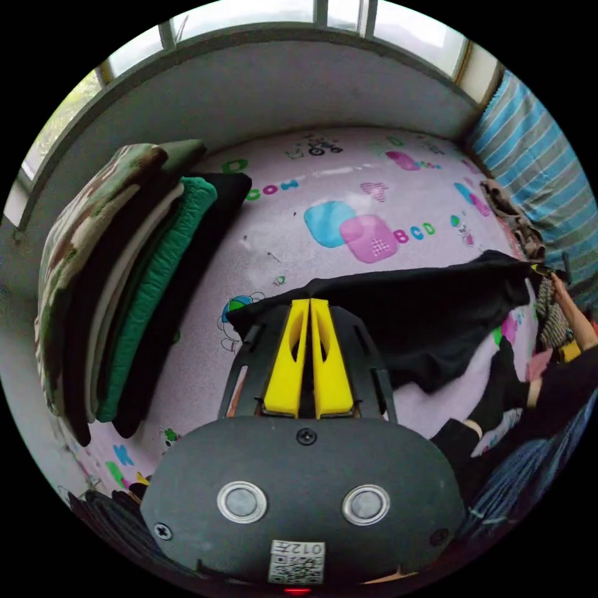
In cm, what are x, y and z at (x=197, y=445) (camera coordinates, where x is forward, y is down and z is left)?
(4.0, 4.7, 3.4)

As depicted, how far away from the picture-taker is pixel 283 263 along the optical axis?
0.975ft

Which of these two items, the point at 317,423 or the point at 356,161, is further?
the point at 356,161

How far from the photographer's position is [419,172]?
1.240 feet

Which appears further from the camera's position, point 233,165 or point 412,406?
point 233,165

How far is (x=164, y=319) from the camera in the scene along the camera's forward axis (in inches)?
9.33

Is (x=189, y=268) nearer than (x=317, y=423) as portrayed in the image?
No

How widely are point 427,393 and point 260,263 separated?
0.385 m

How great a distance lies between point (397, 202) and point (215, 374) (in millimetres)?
520

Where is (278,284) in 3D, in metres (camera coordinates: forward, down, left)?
(0.287, -0.031, 0.036)

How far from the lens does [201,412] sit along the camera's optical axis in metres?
0.235

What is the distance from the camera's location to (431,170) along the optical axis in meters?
0.390

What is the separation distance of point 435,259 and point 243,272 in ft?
1.300

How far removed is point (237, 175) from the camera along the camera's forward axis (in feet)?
0.906

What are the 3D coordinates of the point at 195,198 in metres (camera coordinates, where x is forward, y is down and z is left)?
(0.204, -0.156, 0.155)

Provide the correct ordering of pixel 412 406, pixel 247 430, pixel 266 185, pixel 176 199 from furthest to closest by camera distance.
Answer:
pixel 266 185
pixel 412 406
pixel 176 199
pixel 247 430

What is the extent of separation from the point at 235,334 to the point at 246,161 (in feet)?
1.491

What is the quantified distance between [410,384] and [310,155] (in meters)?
0.579

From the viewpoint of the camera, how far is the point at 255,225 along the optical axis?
317 millimetres

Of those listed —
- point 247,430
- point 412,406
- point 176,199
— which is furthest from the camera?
point 412,406

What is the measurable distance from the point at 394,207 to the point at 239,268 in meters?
0.364

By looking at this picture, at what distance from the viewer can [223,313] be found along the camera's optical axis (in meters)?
0.277

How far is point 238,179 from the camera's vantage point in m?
0.274
